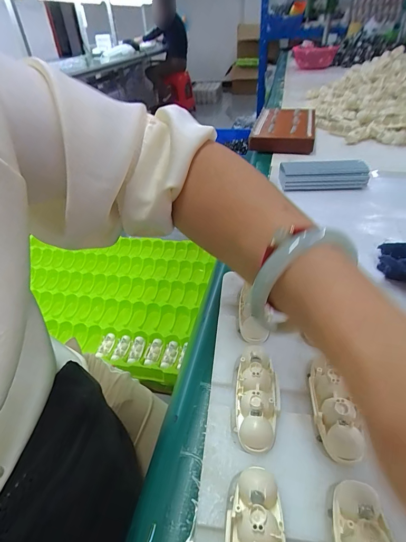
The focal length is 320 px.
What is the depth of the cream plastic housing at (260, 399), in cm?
18.6
